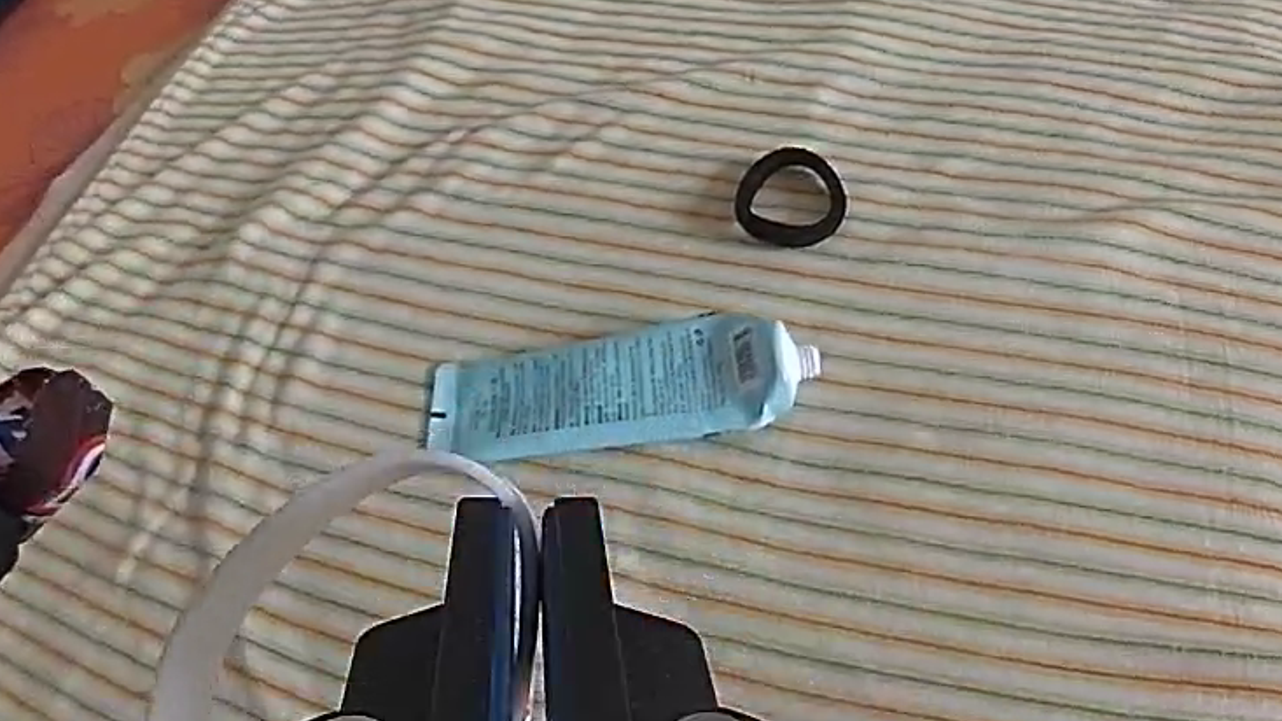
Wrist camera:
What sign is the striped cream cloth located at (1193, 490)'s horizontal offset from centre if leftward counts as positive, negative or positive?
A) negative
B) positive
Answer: A
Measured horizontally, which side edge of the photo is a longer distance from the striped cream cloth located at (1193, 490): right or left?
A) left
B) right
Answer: A
